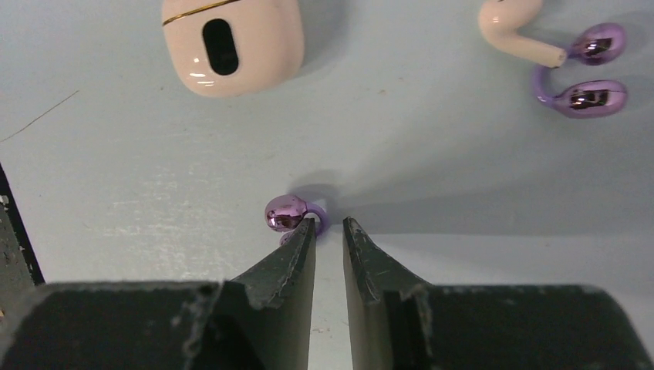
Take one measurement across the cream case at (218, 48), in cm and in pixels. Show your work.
Real span ≈ 5.1 cm
Endpoints: (168, 48), (304, 48)
Apparent span = 304 − 168 = 136 px
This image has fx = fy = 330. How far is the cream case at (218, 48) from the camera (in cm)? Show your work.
Distance = focal length × real span ÷ apparent span = 330 × 5.1 ÷ 136 = 12.4 cm
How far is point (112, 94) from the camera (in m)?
0.16
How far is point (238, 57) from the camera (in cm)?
11.7
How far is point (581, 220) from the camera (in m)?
0.13
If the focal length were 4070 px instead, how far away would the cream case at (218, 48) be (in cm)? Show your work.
Distance = focal length × real span ÷ apparent span = 4070 × 5.1 ÷ 136 = 152.6 cm
